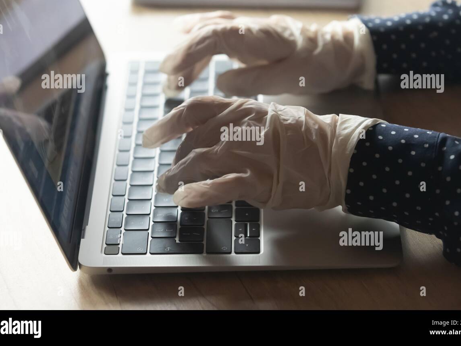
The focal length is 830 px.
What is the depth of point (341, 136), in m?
0.607
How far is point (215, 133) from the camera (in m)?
0.627
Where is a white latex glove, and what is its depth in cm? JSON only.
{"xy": [253, 161], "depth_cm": 60.9}
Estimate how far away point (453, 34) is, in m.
0.713
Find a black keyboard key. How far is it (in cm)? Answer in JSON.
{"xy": [174, 246], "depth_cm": 60.8}
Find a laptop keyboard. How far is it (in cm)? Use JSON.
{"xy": [143, 169], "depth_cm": 66.7}
